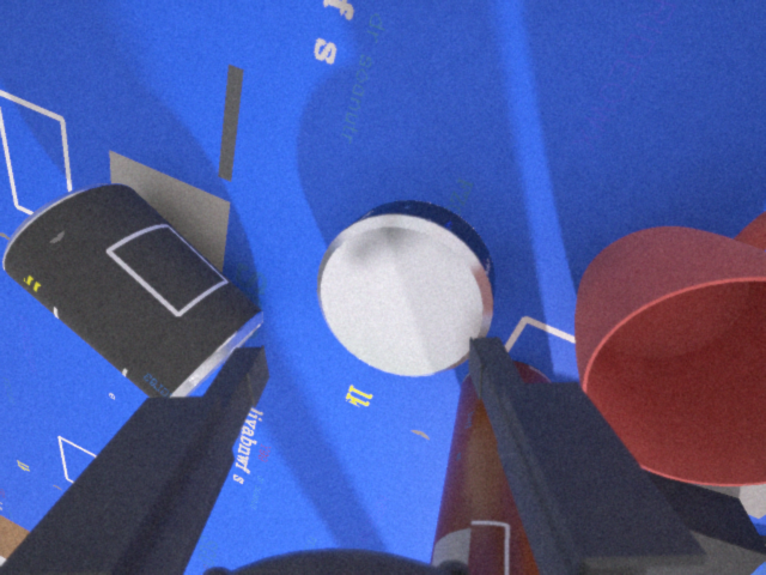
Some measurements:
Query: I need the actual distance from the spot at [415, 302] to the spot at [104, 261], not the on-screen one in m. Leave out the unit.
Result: 0.149
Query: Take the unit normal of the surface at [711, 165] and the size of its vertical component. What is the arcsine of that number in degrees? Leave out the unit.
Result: 90
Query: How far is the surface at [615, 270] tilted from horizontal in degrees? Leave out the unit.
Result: 84
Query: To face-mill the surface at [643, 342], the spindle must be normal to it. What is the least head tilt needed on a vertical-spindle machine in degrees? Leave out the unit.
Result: 0
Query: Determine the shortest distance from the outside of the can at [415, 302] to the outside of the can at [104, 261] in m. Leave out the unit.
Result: 0.043
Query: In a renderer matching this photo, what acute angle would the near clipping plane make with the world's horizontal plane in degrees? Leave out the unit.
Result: 31
